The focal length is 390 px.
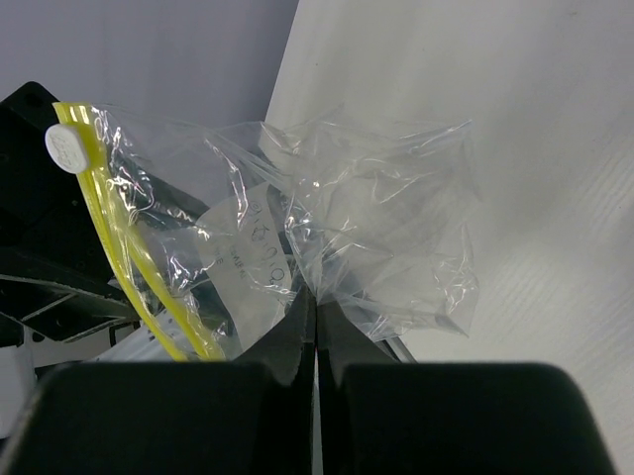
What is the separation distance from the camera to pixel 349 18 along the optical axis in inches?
17.22

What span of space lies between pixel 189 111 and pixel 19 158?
0.450m

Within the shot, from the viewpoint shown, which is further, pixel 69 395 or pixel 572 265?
pixel 572 265

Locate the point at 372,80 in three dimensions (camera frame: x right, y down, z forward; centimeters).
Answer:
(5.5, -17.0, 40.8)

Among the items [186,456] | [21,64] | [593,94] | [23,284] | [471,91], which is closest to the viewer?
[186,456]

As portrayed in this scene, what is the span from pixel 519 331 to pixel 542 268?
5.1 centimetres

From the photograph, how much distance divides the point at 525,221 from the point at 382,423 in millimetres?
291

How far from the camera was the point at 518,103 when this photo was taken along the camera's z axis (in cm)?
28.1

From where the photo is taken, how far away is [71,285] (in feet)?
0.569

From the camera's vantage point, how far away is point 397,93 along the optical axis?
1.248 ft

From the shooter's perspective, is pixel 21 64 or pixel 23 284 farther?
pixel 21 64

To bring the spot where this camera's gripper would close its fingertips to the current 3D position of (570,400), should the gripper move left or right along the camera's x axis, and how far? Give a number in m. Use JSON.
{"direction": "right", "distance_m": 0.022}

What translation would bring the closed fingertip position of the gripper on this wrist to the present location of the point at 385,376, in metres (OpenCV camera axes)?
(0.007, -0.008, -0.116)

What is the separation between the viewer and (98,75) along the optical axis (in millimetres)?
523

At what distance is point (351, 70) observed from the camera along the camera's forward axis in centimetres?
43.8

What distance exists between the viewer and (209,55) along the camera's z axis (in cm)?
57.1

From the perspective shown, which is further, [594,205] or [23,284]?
[594,205]

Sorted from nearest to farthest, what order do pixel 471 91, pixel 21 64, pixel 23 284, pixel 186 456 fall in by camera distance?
pixel 186 456
pixel 23 284
pixel 471 91
pixel 21 64

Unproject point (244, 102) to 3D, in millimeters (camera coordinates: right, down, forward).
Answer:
(-128, -232, 642)

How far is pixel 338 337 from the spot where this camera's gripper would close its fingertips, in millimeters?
59

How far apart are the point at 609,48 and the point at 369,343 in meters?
0.262

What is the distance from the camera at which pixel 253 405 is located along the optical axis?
0.106 ft

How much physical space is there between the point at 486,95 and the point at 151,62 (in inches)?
18.16

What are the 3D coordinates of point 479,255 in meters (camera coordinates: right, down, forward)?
(0.129, 0.011, 0.313)

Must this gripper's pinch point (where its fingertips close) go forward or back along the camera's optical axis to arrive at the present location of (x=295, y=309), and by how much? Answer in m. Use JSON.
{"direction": "back", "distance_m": 0.036}

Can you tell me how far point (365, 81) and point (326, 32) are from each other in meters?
0.110

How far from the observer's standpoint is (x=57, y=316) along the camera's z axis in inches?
8.08
